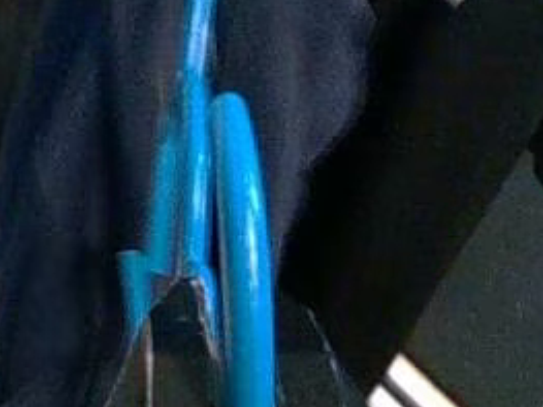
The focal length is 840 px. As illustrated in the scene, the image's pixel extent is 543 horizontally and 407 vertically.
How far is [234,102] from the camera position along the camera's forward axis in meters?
0.102

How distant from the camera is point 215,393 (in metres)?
0.078

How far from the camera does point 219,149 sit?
0.318ft

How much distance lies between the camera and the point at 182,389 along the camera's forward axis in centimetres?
7.8
